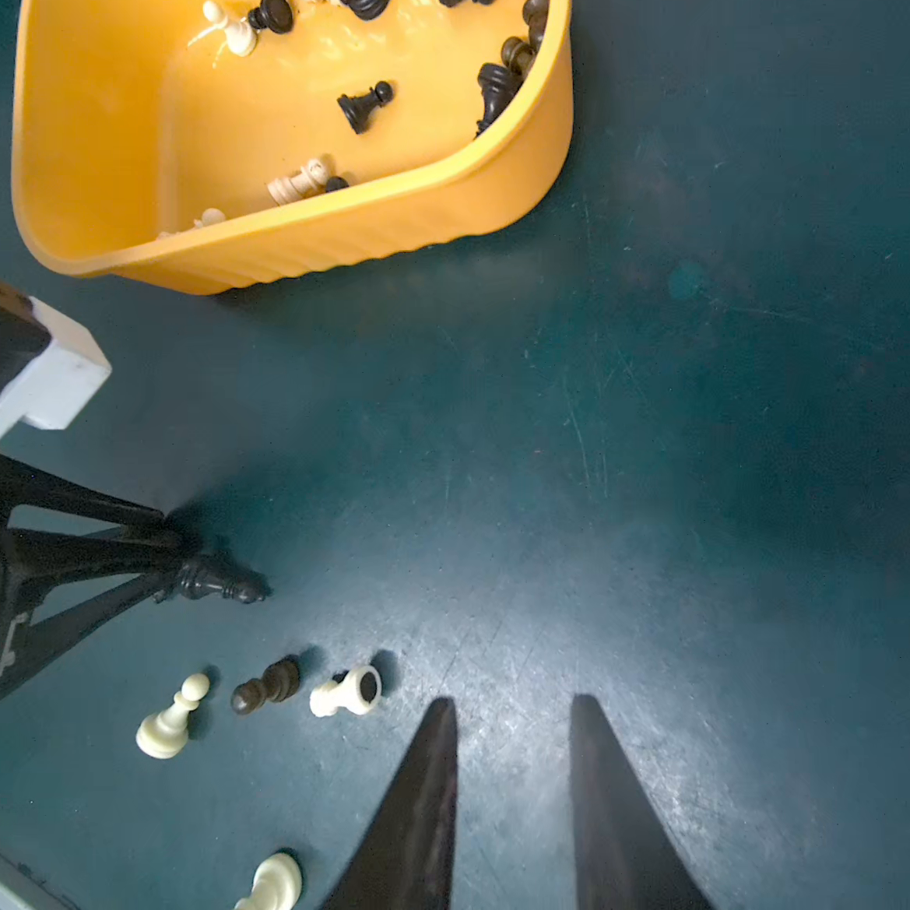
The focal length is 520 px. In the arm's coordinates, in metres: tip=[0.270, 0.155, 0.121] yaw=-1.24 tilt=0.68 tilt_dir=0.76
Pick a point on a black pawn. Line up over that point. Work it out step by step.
Black pawn: at (359, 107)
Where the gripper would land: (593, 618)
Gap right in the image: about -0.100 m
Gap up in the image: about 0.209 m
Image right, in the arm's axes = (cos(yaw), sin(yaw)) = (cos(-1.24), sin(-1.24)) = (0.325, -0.946)
Image up, in the arm's axes = (-sin(yaw), cos(yaw)) = (0.946, 0.325)
Move = gap right * image right + gap up * image up = -0.100 * (0.325, -0.946) + 0.209 * (0.946, 0.325) = (0.165, 0.163) m
New position = tip + move = (0.270, 0.155) + (0.165, 0.163) = (0.435, 0.318) m
Distance to move = sqrt(0.165^2 + 0.163^2) = 0.232 m
Lined up to begin with (within 0.02 m)? 0.232 >= 0.02, so no
